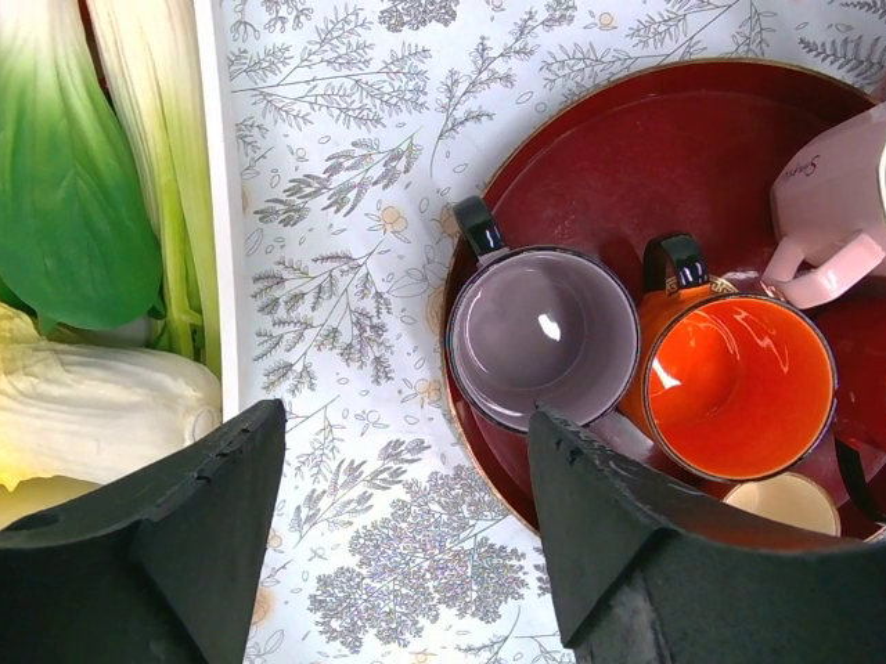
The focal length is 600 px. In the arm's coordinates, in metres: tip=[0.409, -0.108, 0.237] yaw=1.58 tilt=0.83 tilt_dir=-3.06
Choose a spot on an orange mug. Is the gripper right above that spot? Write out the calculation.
Orange mug: at (728, 400)
Spot straight below the gripper: (433, 350)
Error right in the image ≈ 0.169 m
Error up in the image ≈ -0.025 m
Image right, in the arm's axes = (cos(yaw), sin(yaw)) = (cos(1.58), sin(1.58)) = (-0.009, 1.000)
Image up, in the arm's axes = (-sin(yaw), cos(yaw)) = (-1.000, -0.009)
Move = error right × image right + error up × image up = 0.169 × (-0.009, 1.000) + (-0.025) × (-1.000, -0.009) = (0.023, 0.169) m
New position = tip + move = (0.409, -0.108) + (0.023, 0.169) = (0.432, 0.061) m
Distance to move = √(0.023² + 0.169²) = 0.171 m
Lined up (within 0.02 m)? 0.171 ≥ 0.02, so no
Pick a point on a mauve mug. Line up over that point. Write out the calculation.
Mauve mug: at (544, 338)
Spot straight below the gripper: (433, 350)
Error right in the image ≈ 0.059 m
Error up in the image ≈ 0.011 m
Image right, in the arm's axes = (cos(yaw), sin(yaw)) = (cos(1.58), sin(1.58)) = (-0.009, 1.000)
Image up, in the arm's axes = (-sin(yaw), cos(yaw)) = (-1.000, -0.009)
Move = error right × image right + error up × image up = 0.059 × (-0.009, 1.000) + 0.011 × (-1.000, -0.009) = (-0.012, 0.059) m
New position = tip + move = (0.409, -0.108) + (-0.012, 0.059) = (0.397, -0.049) m
Distance to move = √((-0.012)² + 0.059²) = 0.060 m
Already lined up (within 0.02 m)? 0.060 ≥ 0.02, so no
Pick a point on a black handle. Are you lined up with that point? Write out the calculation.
Black handle: at (471, 210)
Spot straight below the gripper: (433, 350)
Error right in the image ≈ 0.020 m
Error up in the image ≈ 0.074 m
Image right, in the arm's axes = (cos(yaw), sin(yaw)) = (cos(1.58), sin(1.58)) = (-0.009, 1.000)
Image up, in the arm's axes = (-sin(yaw), cos(yaw)) = (-1.000, -0.009)
Move = error right × image right + error up × image up = 0.020 × (-0.009, 1.000) + 0.074 × (-1.000, -0.009) = (-0.074, 0.019) m
New position = tip + move = (0.409, -0.108) + (-0.074, 0.019) = (0.335, -0.089) m
Distance to move = √((-0.074)² + 0.019²) = 0.076 m
Lined up (within 0.02 m)? 0.076 ≥ 0.02, so no
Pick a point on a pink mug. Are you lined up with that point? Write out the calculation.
Pink mug: at (883, 192)
Spot straight below the gripper: (433, 350)
Error right in the image ≈ 0.184 m
Error up in the image ≈ 0.073 m
Image right, in the arm's axes = (cos(yaw), sin(yaw)) = (cos(1.58), sin(1.58)) = (-0.009, 1.000)
Image up, in the arm's axes = (-sin(yaw), cos(yaw)) = (-1.000, -0.009)
Move = error right × image right + error up × image up = 0.184 × (-0.009, 1.000) + 0.073 × (-1.000, -0.009) = (-0.075, 0.183) m
New position = tip + move = (0.409, -0.108) + (-0.075, 0.183) = (0.334, 0.075) m
Distance to move = √((-0.075)² + 0.183²) = 0.198 m
Lined up (within 0.02 m)? 0.198 ≥ 0.02, so no
